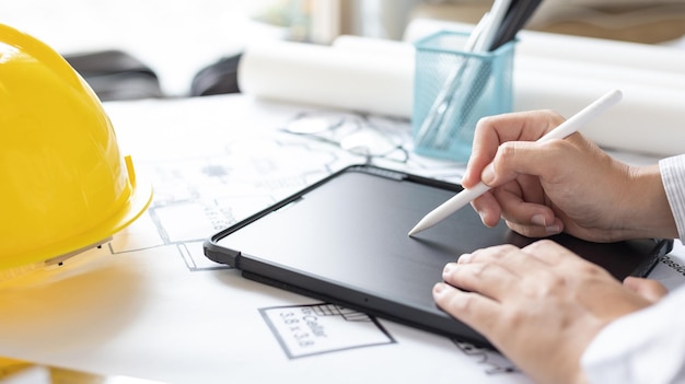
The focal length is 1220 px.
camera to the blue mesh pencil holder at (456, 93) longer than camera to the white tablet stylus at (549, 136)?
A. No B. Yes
B.
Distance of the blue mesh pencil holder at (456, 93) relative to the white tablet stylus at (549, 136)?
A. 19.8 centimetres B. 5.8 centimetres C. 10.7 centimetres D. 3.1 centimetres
A.
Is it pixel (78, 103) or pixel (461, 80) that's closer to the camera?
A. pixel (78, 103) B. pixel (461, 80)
A.
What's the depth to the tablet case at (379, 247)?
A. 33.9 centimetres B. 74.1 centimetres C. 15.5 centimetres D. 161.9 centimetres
B.
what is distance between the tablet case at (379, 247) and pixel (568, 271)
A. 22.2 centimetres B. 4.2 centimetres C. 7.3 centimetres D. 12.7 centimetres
D.
